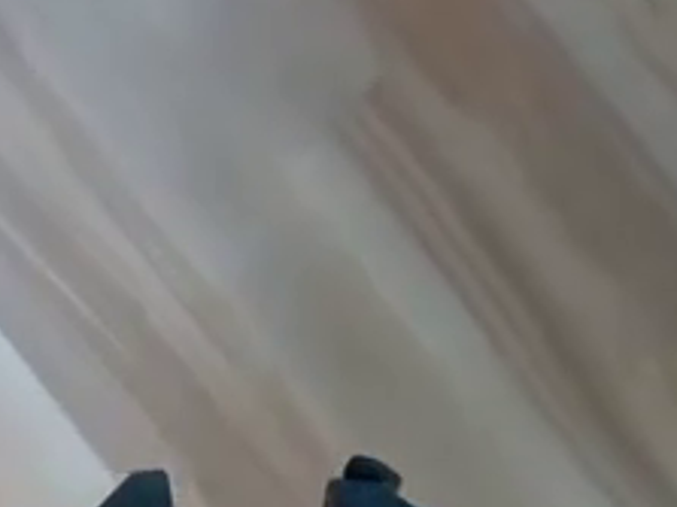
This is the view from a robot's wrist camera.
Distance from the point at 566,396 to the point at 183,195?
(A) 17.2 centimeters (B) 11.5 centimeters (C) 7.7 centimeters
(B) 11.5 centimeters
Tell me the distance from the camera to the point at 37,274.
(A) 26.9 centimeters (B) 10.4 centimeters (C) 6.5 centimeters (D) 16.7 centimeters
(A) 26.9 centimeters
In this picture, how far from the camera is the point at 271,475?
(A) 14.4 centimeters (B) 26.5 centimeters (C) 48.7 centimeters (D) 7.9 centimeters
(B) 26.5 centimeters
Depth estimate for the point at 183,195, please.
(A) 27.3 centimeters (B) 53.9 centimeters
(A) 27.3 centimeters
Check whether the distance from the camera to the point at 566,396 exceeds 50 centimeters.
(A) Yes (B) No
(B) No
